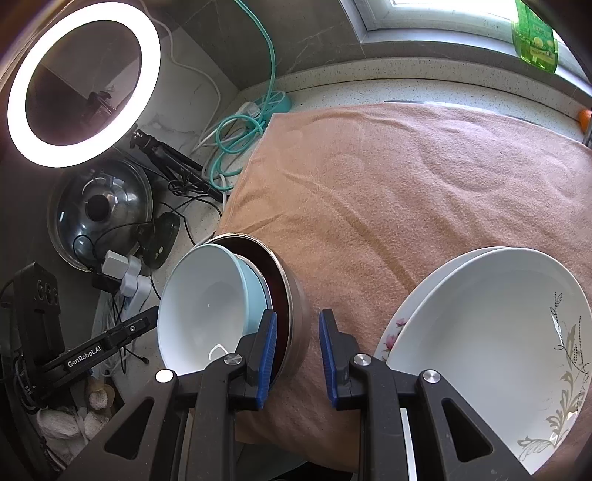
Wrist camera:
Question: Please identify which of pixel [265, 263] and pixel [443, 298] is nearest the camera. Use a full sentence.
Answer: For pixel [265, 263] versus pixel [443, 298], closer to the camera is pixel [443, 298].

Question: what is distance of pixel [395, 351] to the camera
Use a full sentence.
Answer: Pixel [395, 351] sits 11.5 centimeters from the camera.

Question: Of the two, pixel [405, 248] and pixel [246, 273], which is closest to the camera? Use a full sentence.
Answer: When pixel [405, 248] and pixel [246, 273] are compared by distance to the camera, the closer is pixel [246, 273].

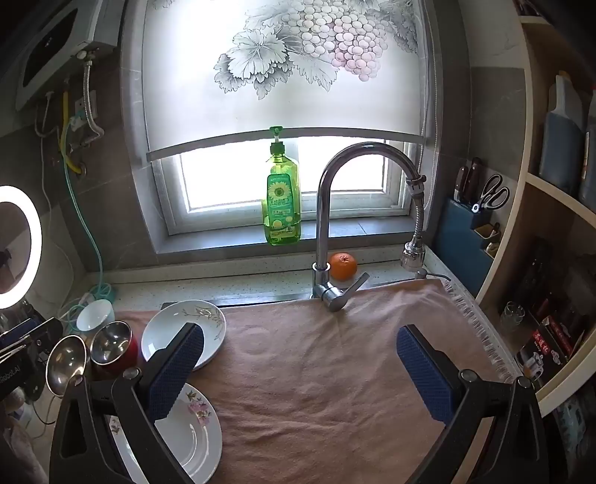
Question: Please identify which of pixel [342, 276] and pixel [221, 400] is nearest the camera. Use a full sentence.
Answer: For pixel [342, 276] versus pixel [221, 400], closer to the camera is pixel [221, 400].

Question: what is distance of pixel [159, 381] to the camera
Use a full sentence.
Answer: Pixel [159, 381] sits 6.5 centimeters from the camera.

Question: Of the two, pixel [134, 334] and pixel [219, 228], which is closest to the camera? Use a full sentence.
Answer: When pixel [134, 334] and pixel [219, 228] are compared by distance to the camera, the closer is pixel [134, 334].

